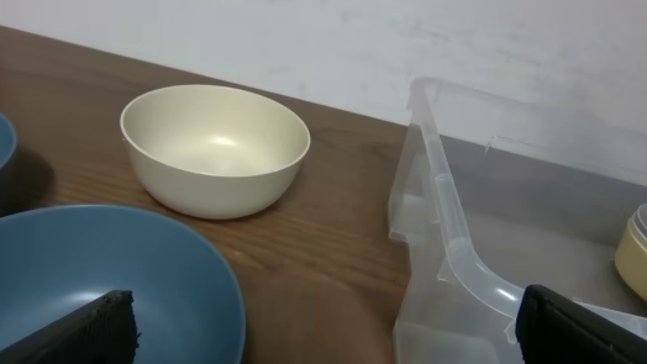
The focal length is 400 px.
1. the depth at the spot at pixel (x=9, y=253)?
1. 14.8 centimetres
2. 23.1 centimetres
2
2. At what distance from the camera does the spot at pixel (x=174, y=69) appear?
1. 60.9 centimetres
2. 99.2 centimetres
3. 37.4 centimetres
1
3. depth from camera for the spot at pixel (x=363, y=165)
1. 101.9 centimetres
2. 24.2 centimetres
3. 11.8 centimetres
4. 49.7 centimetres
4
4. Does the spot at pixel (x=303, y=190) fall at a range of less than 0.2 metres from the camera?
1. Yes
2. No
2
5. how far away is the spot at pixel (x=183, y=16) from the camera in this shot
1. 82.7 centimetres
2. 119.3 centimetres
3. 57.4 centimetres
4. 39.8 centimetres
3
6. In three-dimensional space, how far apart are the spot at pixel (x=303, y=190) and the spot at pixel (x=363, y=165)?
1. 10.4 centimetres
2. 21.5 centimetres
1
